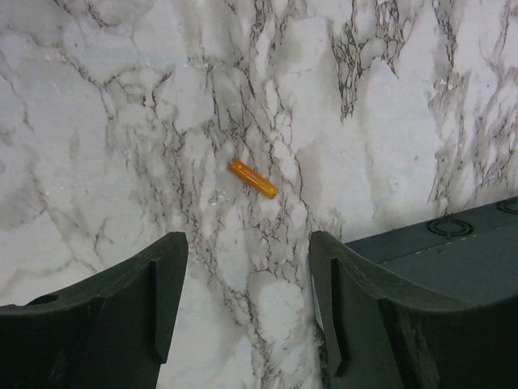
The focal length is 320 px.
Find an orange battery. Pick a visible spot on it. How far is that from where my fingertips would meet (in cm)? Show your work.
Where the fingertips would meet: pixel (248, 238), depth: about 14.9 cm
Orange battery: pixel (238, 168), depth: about 23.1 cm
Forward = object depth - fingertip depth = 23.1 - 14.9 = 8.2 cm
Right of the fingertips: about -1.0 cm
Down from the fingertips: about -4.0 cm
Distance = sqrt(forward^2 + right^2 + down^2) = sqrt(8.2^2 + (-1.0)^2 + (-4.0)^2) = 9.2 cm
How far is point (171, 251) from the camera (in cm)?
11.8
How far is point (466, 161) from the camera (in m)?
0.293
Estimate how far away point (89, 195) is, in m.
0.219
